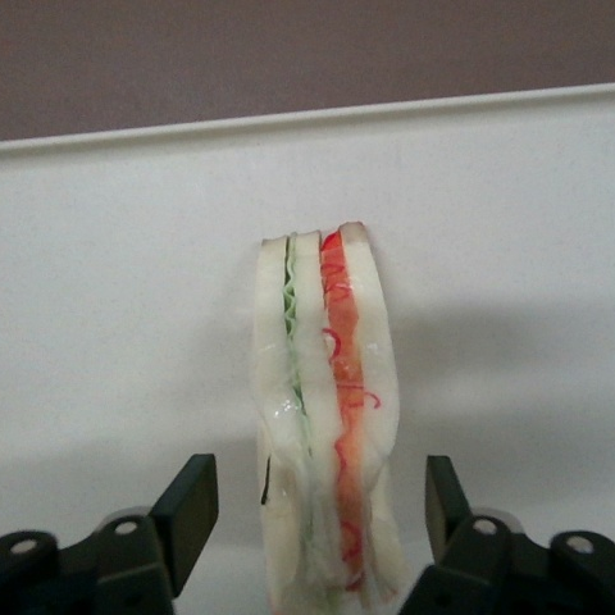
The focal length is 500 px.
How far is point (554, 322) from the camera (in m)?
0.23
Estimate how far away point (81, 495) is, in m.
0.23
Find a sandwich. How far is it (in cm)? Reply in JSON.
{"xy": [326, 423], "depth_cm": 16.0}
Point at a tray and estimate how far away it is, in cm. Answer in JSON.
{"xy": [563, 256], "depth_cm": 23.1}
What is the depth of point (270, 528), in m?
0.16
